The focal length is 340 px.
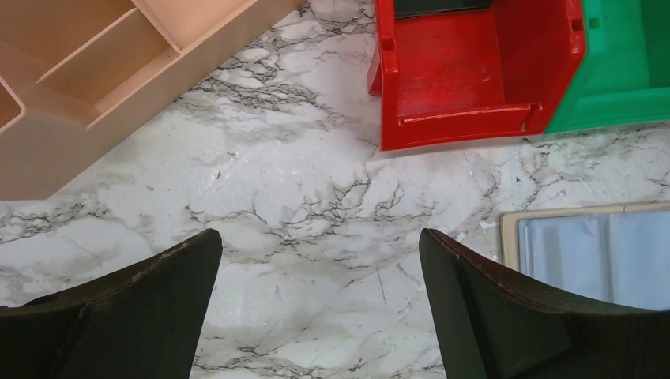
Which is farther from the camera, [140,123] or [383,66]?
[140,123]

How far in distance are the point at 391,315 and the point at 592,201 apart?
0.621 ft

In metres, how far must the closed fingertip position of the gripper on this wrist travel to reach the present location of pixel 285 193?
0.13

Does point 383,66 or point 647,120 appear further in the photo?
point 647,120

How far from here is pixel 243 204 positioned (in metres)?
0.27

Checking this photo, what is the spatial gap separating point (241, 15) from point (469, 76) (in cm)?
18.0

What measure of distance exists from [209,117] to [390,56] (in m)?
0.15

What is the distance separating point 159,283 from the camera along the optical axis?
0.314 ft

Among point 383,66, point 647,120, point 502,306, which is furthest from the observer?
point 647,120

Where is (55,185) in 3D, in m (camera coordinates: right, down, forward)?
(-0.219, -0.007, 0.262)

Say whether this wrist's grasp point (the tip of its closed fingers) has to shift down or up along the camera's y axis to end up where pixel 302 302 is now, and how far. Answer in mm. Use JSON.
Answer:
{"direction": "down", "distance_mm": 68}

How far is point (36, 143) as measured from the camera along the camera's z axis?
207mm

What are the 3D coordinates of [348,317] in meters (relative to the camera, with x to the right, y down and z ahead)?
(0.008, 0.099, 0.274)

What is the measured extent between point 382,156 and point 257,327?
169mm

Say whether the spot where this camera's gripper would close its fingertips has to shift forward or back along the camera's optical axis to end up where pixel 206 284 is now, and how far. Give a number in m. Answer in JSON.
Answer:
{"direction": "back", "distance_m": 0.019}

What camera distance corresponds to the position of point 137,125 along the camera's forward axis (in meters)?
0.26

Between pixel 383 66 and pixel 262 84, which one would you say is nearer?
pixel 383 66

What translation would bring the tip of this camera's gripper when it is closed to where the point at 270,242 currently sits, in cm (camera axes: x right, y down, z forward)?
(-4.7, 2.0, 12.3)

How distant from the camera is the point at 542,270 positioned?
27.2 cm

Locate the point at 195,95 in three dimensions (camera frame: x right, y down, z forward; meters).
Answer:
(-0.114, -0.078, 0.272)

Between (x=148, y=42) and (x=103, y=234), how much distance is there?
0.15 meters

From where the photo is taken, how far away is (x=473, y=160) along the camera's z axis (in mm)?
276

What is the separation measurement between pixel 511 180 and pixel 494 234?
0.150 feet

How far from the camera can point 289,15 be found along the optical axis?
274 mm

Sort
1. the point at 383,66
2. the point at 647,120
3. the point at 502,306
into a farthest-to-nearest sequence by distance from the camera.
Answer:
1. the point at 647,120
2. the point at 383,66
3. the point at 502,306

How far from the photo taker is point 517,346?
72 millimetres

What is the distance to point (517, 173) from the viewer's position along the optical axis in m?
0.28
